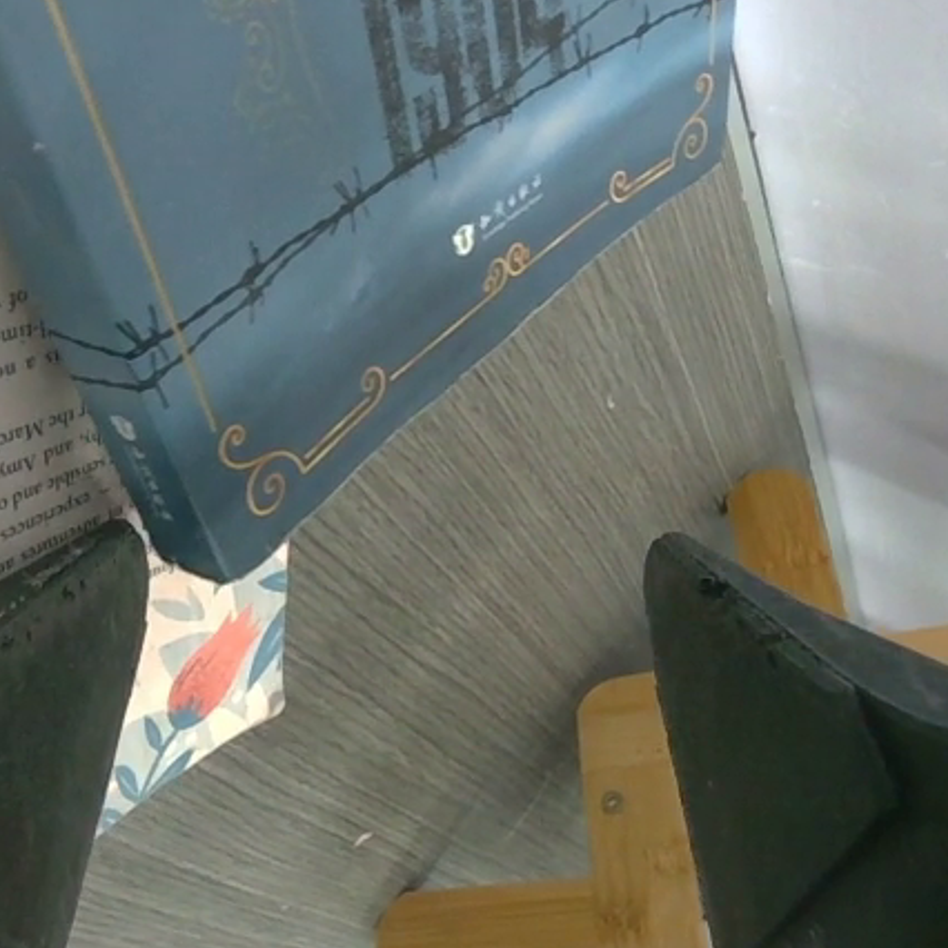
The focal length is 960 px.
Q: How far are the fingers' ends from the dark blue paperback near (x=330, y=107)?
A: The dark blue paperback lies roughly 6.5 centimeters from the fingertips.
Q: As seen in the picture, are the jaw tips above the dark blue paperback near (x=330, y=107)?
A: No.
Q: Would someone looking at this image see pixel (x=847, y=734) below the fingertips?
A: Yes.
